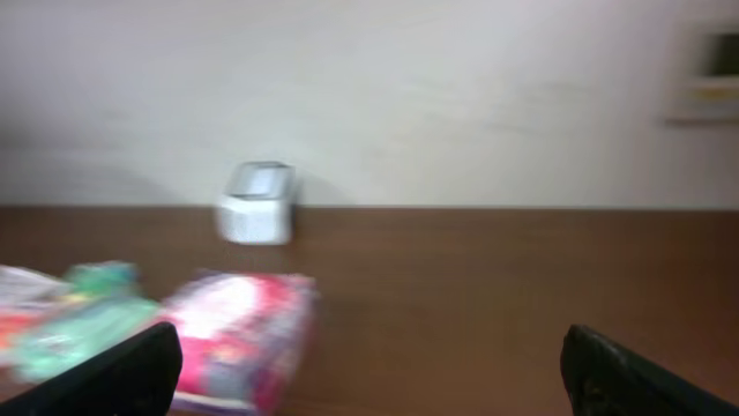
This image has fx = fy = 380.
the point at (565,197) distance from viewpoint: 61 centimetres
the point at (360,321) z-depth: 39 centimetres
the point at (485,298) to the point at (547,99) straight line: 33 centimetres
measured depth of the point at (547,99): 55 centimetres
camera range gap the point at (104,344) over the point at (109,372): 27 centimetres
the point at (146,52) depth estimate: 61 centimetres
true distance the point at (146,52) to the point at (109,372): 68 centimetres
depth of the point at (485,298): 41 centimetres
